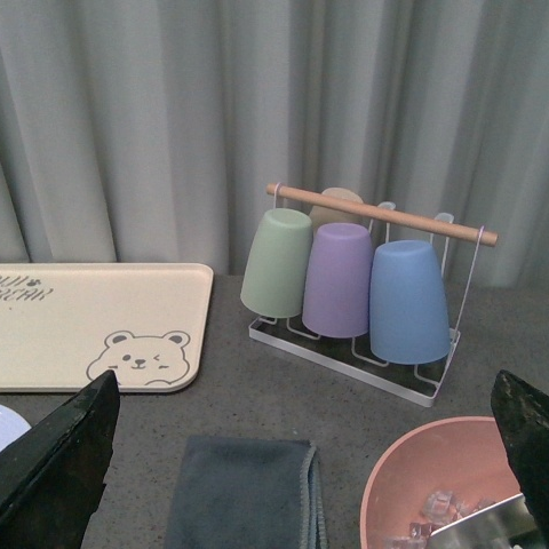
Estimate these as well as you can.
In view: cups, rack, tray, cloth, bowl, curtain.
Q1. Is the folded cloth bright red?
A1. No, the folded cloth is dark bluish grey.

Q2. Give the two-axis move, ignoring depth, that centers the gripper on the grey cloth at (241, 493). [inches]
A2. left by 0.9, down by 10.7

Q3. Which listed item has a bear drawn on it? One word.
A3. Tray

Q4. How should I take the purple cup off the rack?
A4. Grip gently and lift straight off.

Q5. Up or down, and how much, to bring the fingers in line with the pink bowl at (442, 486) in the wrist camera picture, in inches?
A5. down by 9.3

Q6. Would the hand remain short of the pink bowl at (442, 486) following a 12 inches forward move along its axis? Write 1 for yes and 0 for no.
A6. 0

